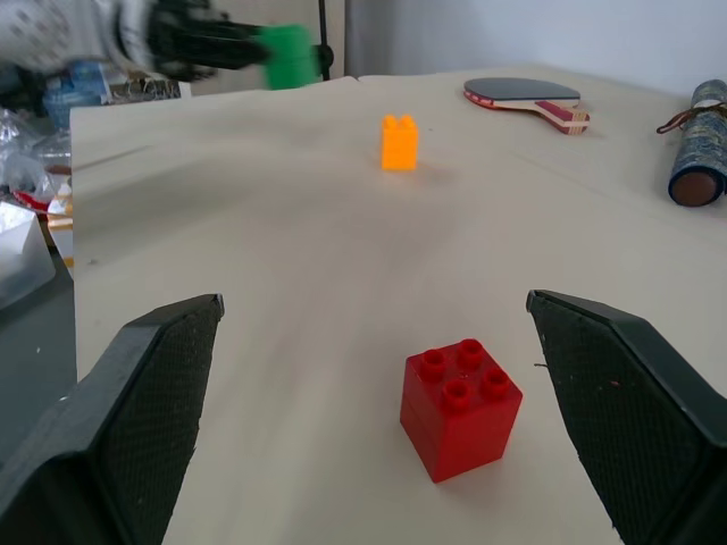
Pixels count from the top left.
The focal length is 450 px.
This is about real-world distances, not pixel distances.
[request] Between the spot at <211, 332> and the spot at <390, 266>, how far is it? Tell me briefly.
[reply] Around 194 mm, point to point.
[request] For the spot at <195, 76> and the spot at <211, 332>, whose distance to the camera is larger? Tell me briefly.
[reply] Farther: the spot at <195, 76>
[request] What's the distance to the spot at <390, 266> from the camera position? Tell me briefly.
[reply] That's 283 mm.
[request] Please tell me the depth of the spot at <243, 63> as seen from the camera. Tell me briefly.
[reply] That's 350 mm.
[request] What distance separates the spot at <134, 360> from the camera? Tell me briefly.
[reply] 66 mm, roughly.
[request] what depth is the spot at <374, 416> at
Tell me briefly.
[reply] The camera is 190 mm from the spot at <374, 416>.
[request] How far is the spot at <419, 312> from where the picture was taken? Tell me briefly.
[reply] I'd say 245 mm.
